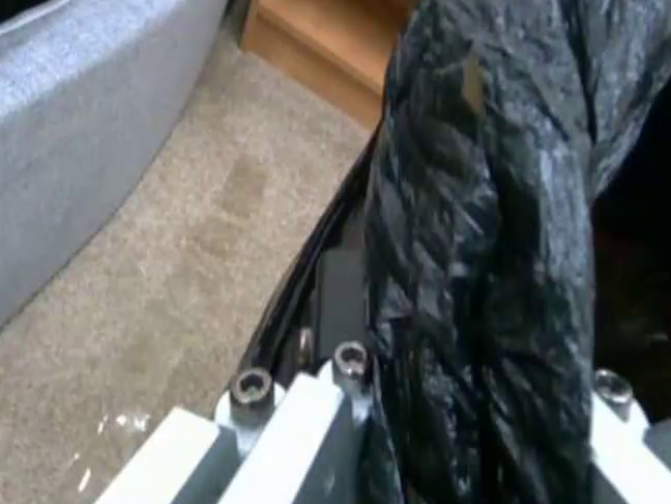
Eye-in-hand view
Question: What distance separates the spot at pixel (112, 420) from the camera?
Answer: 417 mm

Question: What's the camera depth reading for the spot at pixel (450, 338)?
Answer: 80 mm

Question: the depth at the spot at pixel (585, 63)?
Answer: 93 mm

